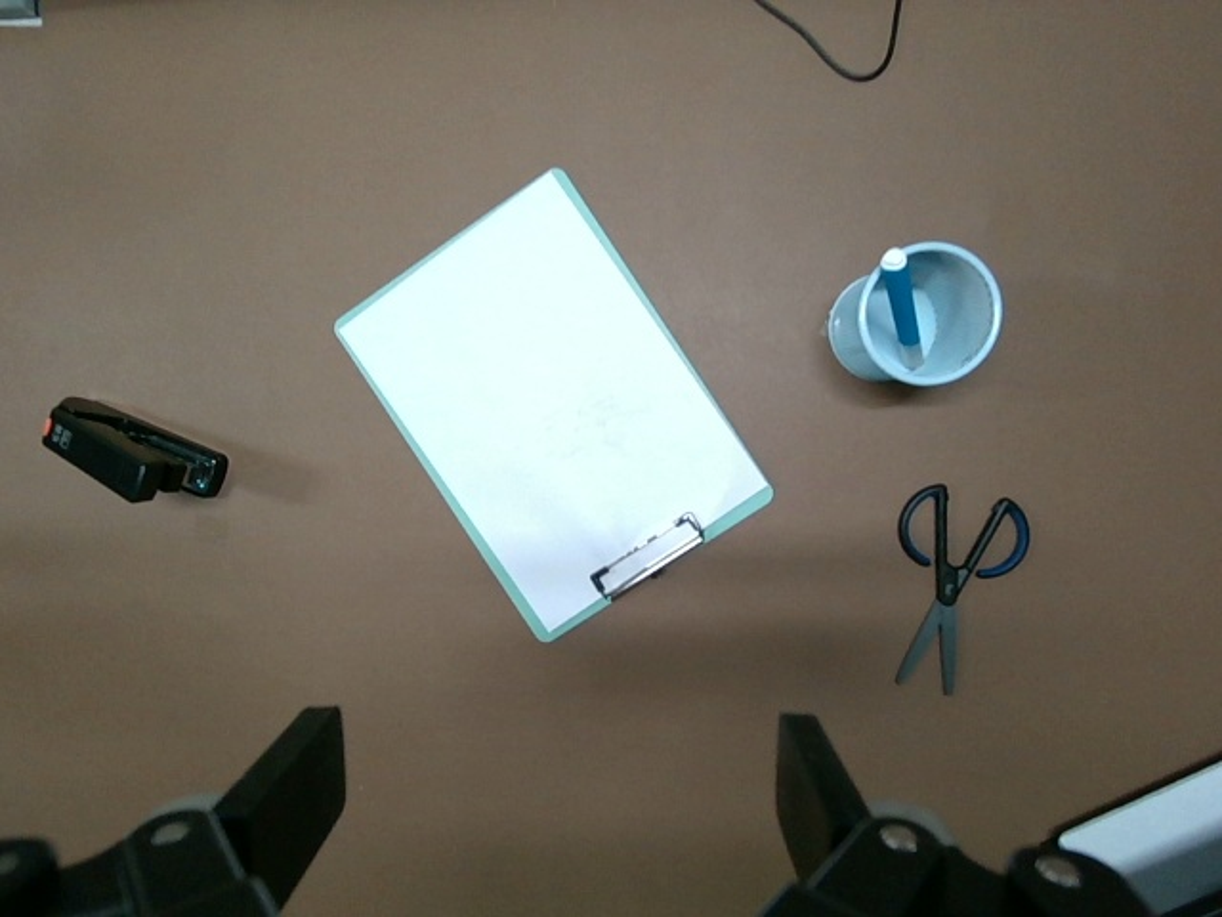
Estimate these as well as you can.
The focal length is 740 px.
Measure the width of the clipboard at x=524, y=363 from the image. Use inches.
8.7 in.

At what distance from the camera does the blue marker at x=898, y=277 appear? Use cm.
45.6 cm.

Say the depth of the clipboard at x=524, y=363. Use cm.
58.3 cm.

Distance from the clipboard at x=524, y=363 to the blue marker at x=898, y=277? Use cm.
28.1 cm.

